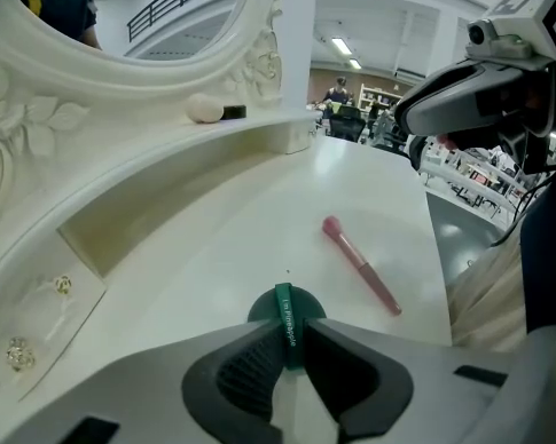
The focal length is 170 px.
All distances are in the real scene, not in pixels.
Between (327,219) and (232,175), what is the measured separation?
0.19m

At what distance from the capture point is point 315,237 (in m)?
0.18

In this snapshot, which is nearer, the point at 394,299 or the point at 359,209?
the point at 394,299

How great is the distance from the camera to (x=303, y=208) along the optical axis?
222 millimetres

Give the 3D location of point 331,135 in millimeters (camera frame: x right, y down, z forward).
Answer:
(804, -1337, 2452)

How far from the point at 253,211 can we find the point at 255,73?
34.1 cm

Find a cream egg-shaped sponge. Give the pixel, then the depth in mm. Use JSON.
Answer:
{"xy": [205, 110], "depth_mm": 196}

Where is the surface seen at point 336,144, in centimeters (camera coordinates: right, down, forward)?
(17.6, -24.0, 49.5)

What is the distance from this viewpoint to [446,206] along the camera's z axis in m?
1.97

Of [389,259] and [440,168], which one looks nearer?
[389,259]

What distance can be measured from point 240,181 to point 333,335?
256 millimetres

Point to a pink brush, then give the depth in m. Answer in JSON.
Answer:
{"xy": [363, 266], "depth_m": 0.143}

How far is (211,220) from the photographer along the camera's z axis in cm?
20.1

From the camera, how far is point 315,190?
0.26 metres

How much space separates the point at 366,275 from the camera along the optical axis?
13.9 cm

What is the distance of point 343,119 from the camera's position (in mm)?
2245

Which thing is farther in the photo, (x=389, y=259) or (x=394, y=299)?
(x=389, y=259)

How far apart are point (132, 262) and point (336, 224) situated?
218mm

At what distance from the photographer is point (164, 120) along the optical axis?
22.5 centimetres
